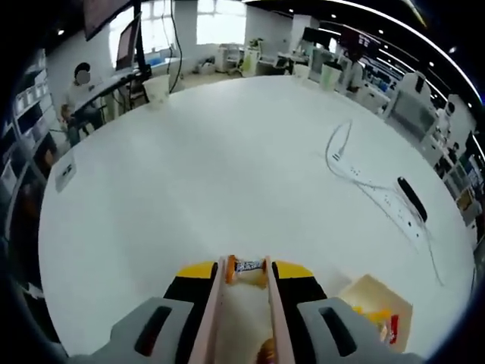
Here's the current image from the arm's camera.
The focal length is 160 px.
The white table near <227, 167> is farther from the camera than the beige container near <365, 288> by 12 cm.
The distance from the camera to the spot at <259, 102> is 37 cm.
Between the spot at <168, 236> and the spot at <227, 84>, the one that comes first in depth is the spot at <168, 236>.
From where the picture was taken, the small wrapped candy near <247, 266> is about 13 cm away.
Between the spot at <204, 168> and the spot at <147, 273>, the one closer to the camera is the spot at <147, 273>.
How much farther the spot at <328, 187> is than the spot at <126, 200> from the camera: 3 cm.
